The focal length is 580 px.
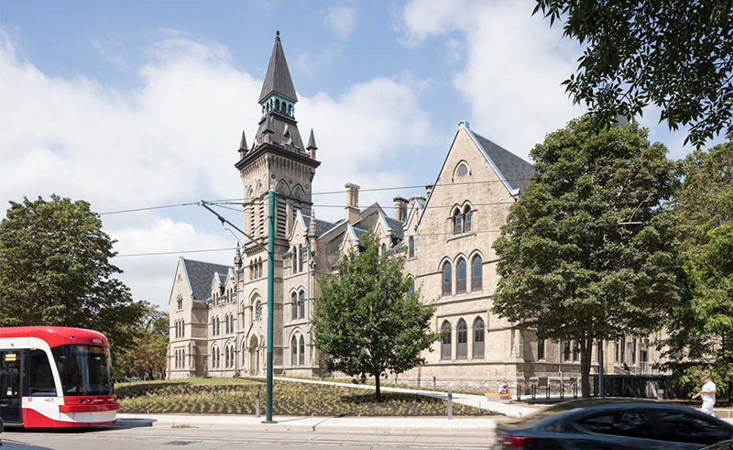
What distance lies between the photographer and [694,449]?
25.0ft

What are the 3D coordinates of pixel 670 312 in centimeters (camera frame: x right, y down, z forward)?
(1283, 371, 2439)

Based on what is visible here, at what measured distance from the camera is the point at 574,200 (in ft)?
77.6

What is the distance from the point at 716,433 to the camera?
783 cm

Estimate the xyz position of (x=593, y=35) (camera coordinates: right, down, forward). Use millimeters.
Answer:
(3831, -3204, 9758)

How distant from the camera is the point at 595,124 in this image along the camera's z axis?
35.4ft

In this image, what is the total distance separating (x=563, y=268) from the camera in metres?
22.6

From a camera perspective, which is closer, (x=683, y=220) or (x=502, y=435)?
(x=502, y=435)

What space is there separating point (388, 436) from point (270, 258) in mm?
7651

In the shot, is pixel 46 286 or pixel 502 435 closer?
pixel 502 435

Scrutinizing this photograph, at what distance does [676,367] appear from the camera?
25.3 meters

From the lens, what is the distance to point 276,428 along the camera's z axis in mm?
17938

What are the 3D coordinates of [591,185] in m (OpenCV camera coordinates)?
(9.17, -1.61, 23.55)

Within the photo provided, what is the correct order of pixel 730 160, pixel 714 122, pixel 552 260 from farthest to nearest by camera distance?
1. pixel 730 160
2. pixel 552 260
3. pixel 714 122

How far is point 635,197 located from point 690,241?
36.2 feet

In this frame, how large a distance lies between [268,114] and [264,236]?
14538mm

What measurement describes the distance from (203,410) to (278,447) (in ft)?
36.2

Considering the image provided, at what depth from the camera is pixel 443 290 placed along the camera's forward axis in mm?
36938

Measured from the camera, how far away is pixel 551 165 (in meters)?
24.8

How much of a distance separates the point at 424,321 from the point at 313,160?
39933mm

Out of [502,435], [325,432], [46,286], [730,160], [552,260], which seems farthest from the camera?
[730,160]

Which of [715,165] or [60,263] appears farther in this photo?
[715,165]

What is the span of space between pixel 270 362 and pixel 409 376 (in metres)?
20.6
